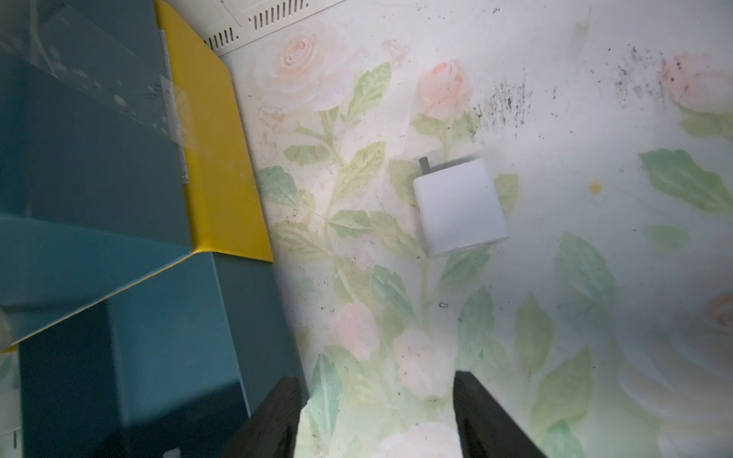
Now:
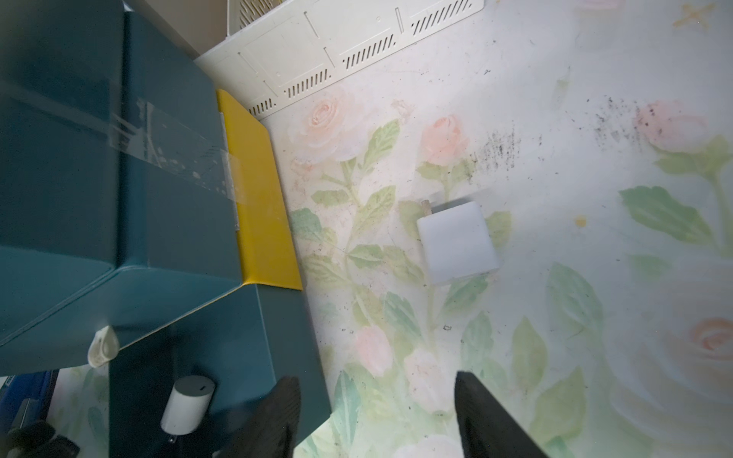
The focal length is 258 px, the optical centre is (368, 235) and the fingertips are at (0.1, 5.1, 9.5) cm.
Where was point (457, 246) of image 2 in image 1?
[461, 211]
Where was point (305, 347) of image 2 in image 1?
[276, 328]
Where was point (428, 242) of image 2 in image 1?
[427, 207]
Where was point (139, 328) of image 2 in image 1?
[48, 309]
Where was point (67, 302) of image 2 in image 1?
out of view
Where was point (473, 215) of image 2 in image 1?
[481, 174]
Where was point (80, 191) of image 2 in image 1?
out of view
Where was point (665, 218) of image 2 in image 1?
[687, 184]
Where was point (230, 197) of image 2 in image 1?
[175, 139]
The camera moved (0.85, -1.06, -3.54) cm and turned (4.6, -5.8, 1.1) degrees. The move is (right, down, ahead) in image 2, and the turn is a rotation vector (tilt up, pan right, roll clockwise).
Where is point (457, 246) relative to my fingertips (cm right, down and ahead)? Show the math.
Match in image 1: (461, 211)
Lens distortion: small
Corrected for the turn = (461, 211) rotated by (-4.6, 5.8, -1.1) degrees = (491, 229)
Shift in x = 491 - 457 = 34 px
Pixels from centre = 491 - 368 = 123 px
Depth = (focal length × move right - pixels from centre × move ahead) / shift = (258 × 0.85 - 123 × (-3.54)) / 34 = (219.3 - (-435.42)) / 34 = 654.72 / 34 = 19.3 cm
Right of the camera = (x - centre x) × depth / focal length = (457 - 368) × 19.3 / 258 = 6.7 cm
Down from the camera = (y - centre y) × depth / focal length = (246 - 235) × 19.3 / 258 = 0.8 cm
Offset = (right, down, depth) - fingertips = (6.7, 0.8, 19.3) - (0.1, 5.1, 9.5) = (6.6, -4.3, 9.8) cm
Between the fingers? no
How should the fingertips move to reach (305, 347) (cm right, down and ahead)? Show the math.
Match in image 1: (276, 328)
Lens distortion: small
Corrected for the turn = (276, 328) rotated by (-4.6, 5.8, -1.1) degrees = (304, 350)
Shift in y = 350 - 347 = 3 px, too small to triangulate
Estimated depth ≈ 22.6 cm
Right of the camera ≈ -5.5 cm
Down from the camera ≈ 9.1 cm
Offset = (right, down, depth) - fingertips = (-5.5, 9.1, 22.6) - (0.1, 5.1, 9.5) = (-5.6, 4.0, 13.1) cm
Between the fingers? no
